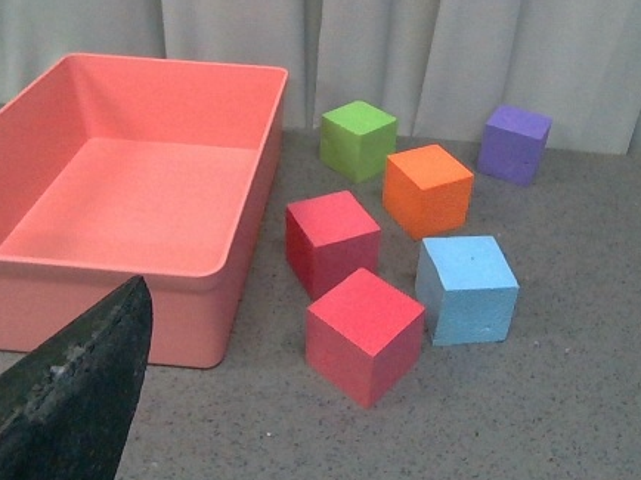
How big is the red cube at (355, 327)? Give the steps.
Actual size ~ 8.5 cm
Opposite edges: (319, 298), (408, 369)
Apparent size = sqrt((408 - 319)**2 + (369 - 298)**2) = 114 px
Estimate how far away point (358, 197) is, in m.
0.623
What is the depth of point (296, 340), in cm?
45.5
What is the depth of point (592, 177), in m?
0.681
